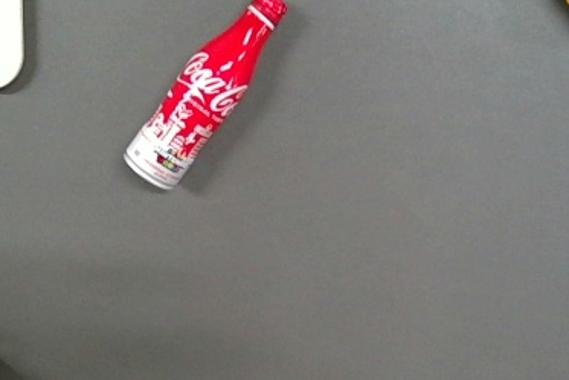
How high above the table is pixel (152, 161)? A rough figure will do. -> 5 cm.
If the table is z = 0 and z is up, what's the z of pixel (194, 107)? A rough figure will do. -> 5 cm.
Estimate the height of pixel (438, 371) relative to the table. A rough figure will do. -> 0 cm.
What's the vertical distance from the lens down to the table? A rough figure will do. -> 55 cm.
